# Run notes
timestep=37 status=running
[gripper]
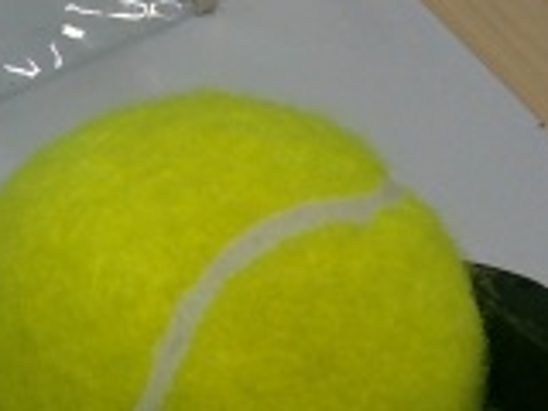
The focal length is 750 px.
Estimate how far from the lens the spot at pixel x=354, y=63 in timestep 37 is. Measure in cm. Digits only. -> 35.9
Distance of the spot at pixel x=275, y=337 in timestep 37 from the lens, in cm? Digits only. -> 7.0
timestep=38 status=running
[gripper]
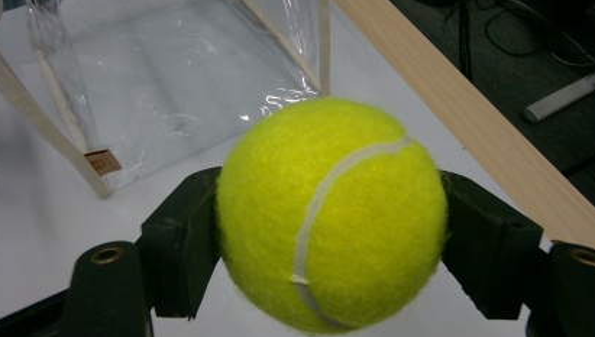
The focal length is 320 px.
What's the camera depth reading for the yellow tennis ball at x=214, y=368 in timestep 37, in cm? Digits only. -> 6.8
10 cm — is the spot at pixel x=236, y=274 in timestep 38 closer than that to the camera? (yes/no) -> yes
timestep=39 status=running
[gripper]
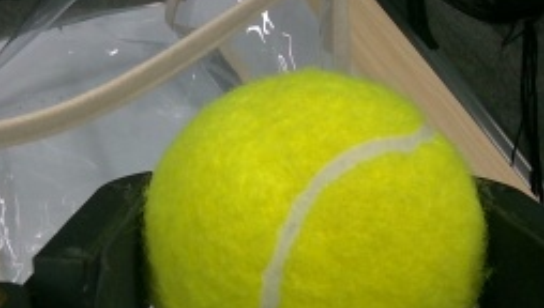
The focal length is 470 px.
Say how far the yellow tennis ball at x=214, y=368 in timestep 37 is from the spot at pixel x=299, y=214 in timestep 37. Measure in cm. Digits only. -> 1.8
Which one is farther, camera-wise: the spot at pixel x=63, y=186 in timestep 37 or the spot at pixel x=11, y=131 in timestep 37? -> spot at pixel x=11, y=131 in timestep 37
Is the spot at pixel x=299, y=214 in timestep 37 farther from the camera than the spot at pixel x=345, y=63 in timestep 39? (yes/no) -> no
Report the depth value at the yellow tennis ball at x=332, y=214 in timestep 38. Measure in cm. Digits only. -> 6.9
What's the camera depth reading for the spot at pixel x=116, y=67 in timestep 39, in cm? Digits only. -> 43.0
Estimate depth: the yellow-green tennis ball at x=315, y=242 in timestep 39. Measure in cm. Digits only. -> 6.9
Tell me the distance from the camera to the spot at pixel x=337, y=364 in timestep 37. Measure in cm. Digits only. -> 7.2
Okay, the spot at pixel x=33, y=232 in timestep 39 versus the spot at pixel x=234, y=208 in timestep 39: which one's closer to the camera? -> spot at pixel x=234, y=208 in timestep 39
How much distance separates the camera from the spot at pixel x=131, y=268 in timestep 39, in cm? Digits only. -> 8.0
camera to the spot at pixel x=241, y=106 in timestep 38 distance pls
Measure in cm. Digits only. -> 33.8
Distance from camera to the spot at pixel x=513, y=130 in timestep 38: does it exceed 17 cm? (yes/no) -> yes
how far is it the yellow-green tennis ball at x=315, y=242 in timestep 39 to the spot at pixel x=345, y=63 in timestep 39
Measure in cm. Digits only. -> 24.5
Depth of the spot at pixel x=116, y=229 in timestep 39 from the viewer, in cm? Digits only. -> 7.5
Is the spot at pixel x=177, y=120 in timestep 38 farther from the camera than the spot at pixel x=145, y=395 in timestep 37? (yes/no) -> yes
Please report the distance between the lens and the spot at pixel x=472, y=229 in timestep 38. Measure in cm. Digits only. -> 7.7
